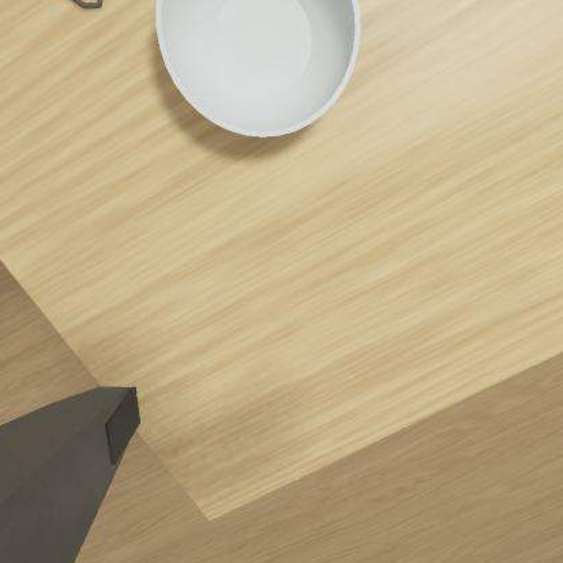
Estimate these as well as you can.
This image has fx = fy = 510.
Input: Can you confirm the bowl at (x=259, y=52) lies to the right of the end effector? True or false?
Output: false
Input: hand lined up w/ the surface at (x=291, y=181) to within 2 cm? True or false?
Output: false
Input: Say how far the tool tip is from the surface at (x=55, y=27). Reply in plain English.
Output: The gap is 32.8 cm.
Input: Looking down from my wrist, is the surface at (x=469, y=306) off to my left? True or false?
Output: false
